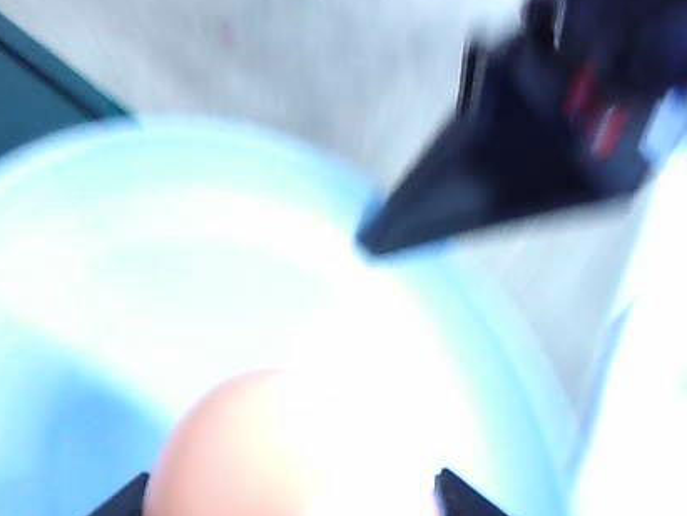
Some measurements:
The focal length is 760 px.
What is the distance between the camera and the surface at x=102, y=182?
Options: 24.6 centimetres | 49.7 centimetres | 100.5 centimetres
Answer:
24.6 centimetres
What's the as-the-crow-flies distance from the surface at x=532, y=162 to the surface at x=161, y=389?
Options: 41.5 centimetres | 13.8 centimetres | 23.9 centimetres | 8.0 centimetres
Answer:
13.8 centimetres
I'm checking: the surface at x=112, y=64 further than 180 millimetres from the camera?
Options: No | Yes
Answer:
Yes
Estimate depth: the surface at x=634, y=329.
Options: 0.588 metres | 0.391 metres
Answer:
0.391 metres
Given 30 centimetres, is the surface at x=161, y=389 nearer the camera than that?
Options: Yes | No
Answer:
Yes
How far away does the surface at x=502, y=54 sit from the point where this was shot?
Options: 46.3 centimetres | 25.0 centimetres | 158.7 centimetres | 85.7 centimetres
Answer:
25.0 centimetres
